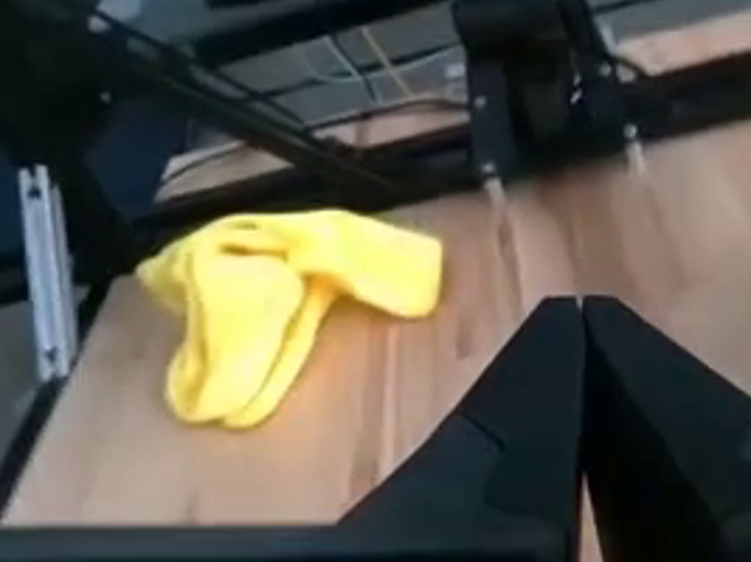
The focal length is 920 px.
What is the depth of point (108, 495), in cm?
50.7
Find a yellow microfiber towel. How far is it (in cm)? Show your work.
Pixel: (254, 276)
Edges: (168, 362), (388, 225)
Apparent span = √((388 - 168)² + (362 - 225)²) = 259 px
Actual span ≈ 16.2 cm
Depth = focal length × actual span / apparent span = 920 × 16.2 / 259 = 57.5 cm
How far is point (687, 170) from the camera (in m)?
0.64
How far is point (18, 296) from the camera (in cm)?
71.3
